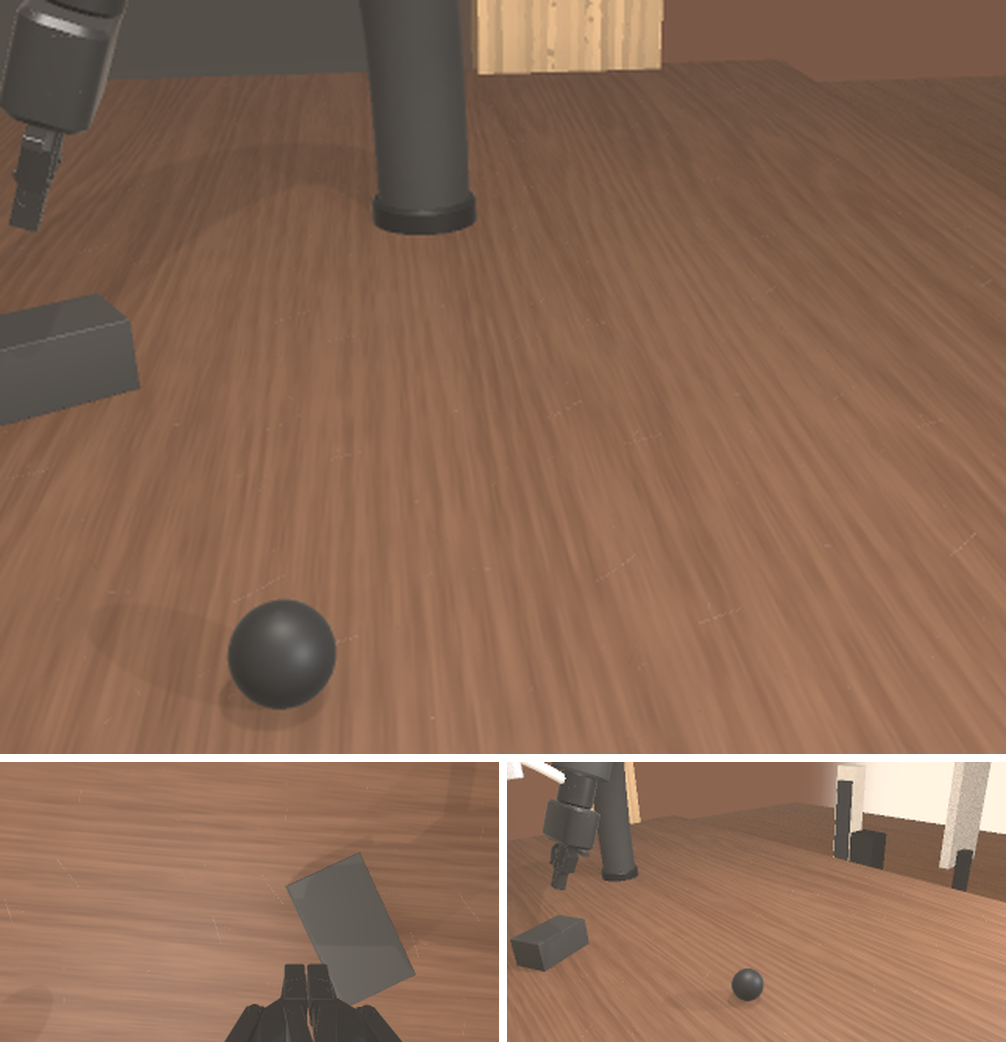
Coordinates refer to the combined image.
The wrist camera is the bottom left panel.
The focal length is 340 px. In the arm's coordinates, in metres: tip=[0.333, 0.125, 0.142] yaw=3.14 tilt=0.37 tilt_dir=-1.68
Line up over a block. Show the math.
Block: pixel (349, 930)
Where the gripper would land: (290, 940)
Gap right in the image ≈ 0.039 m
Gap up in the image ≈ 0.013 m
Image right, in the arm's axes = (cos(yaw), sin(yaw)) = (cos(3.14), sin(3.14)) = (-1.000, 0.002)
Image up, in the arm's axes = (-sin(yaw), cos(yaw)) = (-0.002, -1.000)
Move = gap right × image right + gap up × image up = 0.039 × (-1.000, 0.002) + 0.013 × (-0.002, -1.000) = (-0.039, -0.013) m
Goal = tip + move = (0.333, 0.125) + (-0.039, -0.013) = (0.294, 0.112) m
Length of the move = √((-0.039)² + (-0.013)²) = 0.041 m
Lined up already (within 0.02 m)? 0.041 ≥ 0.02, so no
